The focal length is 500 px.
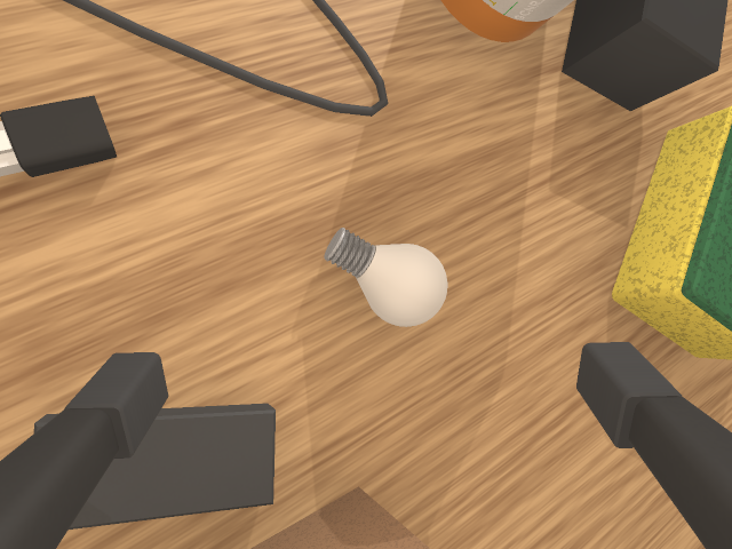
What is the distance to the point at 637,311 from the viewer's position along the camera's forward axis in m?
0.208

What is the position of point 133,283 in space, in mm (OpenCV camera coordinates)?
(-68, 2, 144)

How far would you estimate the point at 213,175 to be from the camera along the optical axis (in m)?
0.155

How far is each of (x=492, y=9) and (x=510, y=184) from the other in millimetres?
65

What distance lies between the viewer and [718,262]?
0.181 meters

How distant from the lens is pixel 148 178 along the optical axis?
0.148m

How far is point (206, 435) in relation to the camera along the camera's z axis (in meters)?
0.134

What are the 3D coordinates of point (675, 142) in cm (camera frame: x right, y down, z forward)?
(13.9, -5.9, 22.3)

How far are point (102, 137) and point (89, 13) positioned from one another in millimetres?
43

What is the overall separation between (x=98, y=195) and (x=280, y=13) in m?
0.085

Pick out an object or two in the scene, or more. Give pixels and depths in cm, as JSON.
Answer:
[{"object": "plug", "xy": [54, 137], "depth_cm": 12.9}, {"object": "sponge", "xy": [685, 241], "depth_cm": 18.9}, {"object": "bulb", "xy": [392, 277], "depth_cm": 14.9}, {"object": "block", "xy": [188, 467], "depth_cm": 13.2}]

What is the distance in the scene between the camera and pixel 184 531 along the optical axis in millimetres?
143

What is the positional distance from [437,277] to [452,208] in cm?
4.4

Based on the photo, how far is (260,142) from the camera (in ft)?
0.530

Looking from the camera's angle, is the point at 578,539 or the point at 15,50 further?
the point at 578,539

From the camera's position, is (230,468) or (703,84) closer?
(230,468)

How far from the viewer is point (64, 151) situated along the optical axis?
0.427ft

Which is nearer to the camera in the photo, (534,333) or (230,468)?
(230,468)
